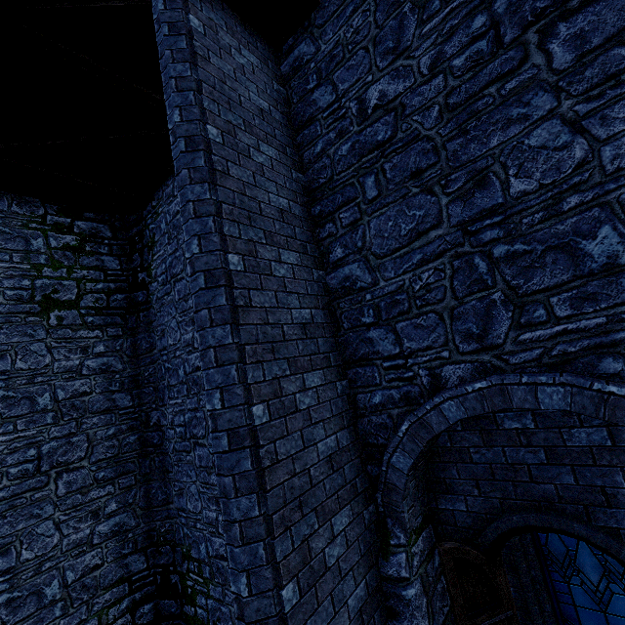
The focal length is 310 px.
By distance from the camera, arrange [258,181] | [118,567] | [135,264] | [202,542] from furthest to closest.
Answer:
1. [135,264]
2. [118,567]
3. [202,542]
4. [258,181]

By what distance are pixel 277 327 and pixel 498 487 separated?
311 centimetres

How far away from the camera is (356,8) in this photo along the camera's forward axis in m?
4.07

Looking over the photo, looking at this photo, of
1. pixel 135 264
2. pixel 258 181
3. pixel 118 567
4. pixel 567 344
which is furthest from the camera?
pixel 135 264

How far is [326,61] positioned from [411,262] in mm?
3199

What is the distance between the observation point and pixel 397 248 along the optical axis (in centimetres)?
367

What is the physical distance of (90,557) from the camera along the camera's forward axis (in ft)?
20.9

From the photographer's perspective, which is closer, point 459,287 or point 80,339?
point 459,287

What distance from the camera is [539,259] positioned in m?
2.81

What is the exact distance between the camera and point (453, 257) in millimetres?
3277

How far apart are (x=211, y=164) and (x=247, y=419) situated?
8.62 feet

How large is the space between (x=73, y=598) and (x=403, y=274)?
28.0 feet

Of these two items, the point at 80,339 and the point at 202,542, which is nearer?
the point at 202,542

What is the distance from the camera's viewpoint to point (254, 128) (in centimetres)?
401

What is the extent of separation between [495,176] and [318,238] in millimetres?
2204

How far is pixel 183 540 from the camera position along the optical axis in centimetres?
668

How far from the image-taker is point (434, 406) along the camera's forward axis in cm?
330

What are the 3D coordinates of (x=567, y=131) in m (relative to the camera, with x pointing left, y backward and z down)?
(-2.21, -2.70, -1.57)

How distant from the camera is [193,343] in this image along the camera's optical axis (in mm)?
6523

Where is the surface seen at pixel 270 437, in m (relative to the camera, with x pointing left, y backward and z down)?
(0.39, -2.92, 1.17)

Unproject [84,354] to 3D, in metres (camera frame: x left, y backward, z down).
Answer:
(5.25, -7.19, 0.96)

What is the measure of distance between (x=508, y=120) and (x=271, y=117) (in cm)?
295

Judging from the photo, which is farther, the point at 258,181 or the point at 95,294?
the point at 95,294
